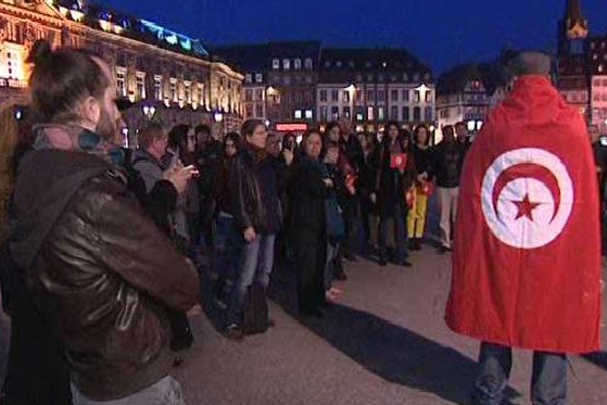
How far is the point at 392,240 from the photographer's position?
10.2 m

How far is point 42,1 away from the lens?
235 ft

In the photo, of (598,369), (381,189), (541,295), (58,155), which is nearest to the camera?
(58,155)

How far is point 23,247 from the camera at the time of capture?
2086 mm

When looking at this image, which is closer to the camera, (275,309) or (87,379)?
(87,379)

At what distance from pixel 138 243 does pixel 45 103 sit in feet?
1.76

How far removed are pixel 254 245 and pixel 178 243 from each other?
0.66m

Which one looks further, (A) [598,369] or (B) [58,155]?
(A) [598,369]

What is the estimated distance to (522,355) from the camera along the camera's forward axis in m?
5.72

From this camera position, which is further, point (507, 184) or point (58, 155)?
point (507, 184)

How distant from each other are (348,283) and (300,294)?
65.6 inches

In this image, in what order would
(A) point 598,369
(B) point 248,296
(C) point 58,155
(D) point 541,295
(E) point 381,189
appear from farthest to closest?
(E) point 381,189 → (B) point 248,296 → (A) point 598,369 → (D) point 541,295 → (C) point 58,155

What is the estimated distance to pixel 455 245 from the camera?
4.31 meters

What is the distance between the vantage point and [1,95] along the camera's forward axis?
6145cm

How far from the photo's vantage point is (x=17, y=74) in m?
65.4

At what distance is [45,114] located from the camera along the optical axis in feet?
7.40

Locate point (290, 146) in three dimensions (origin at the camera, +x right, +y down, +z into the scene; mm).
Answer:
(-208, -902, 12082)

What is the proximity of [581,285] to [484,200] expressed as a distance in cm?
68

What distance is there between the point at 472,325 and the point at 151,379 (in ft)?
8.02

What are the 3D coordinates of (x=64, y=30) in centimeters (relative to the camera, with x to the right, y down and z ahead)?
(-2351, -1689, 7453)

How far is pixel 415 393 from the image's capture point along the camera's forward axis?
4.93 m

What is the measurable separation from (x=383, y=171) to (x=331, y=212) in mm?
2706

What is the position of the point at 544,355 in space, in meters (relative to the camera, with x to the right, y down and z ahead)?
(1.32, 0.84, 4.14)
